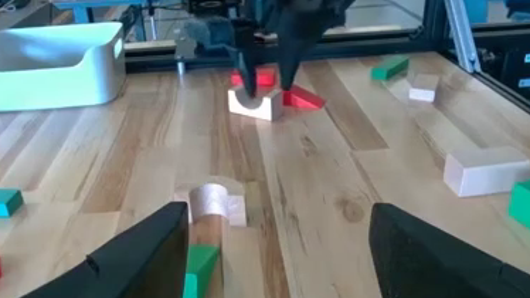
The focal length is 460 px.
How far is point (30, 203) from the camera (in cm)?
42.4
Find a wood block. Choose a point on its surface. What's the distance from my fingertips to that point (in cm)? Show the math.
Where the fingertips would meet: pixel (288, 226), depth ≈ 11.0 cm
Wood block: pixel (483, 170), depth ≈ 38.8 cm
Ahead = object depth - fingertip depth = 38.8 - 11.0 = 27.8 cm
Right of the fingertips ≈ 19.2 cm
Down from the fingertips ≈ 0.2 cm
Straight-line distance = √(ahead² + right² + down²) = √(27.8² + 19.2² + 0.2²) = 33.8 cm
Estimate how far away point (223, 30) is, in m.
0.508
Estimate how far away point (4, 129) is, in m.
0.572
